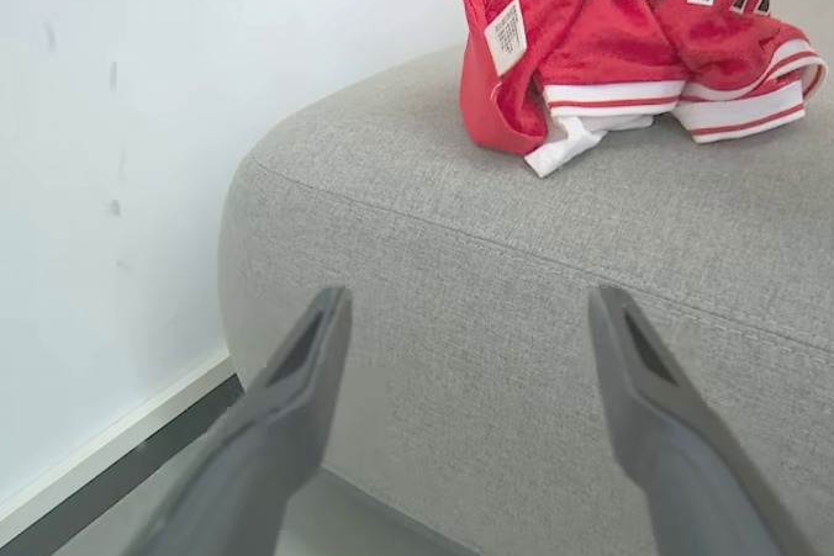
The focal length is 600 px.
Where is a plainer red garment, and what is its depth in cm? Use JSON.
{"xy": [626, 32], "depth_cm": 30.3}
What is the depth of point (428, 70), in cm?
44.0
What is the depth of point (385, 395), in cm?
35.0
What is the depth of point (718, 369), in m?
0.257
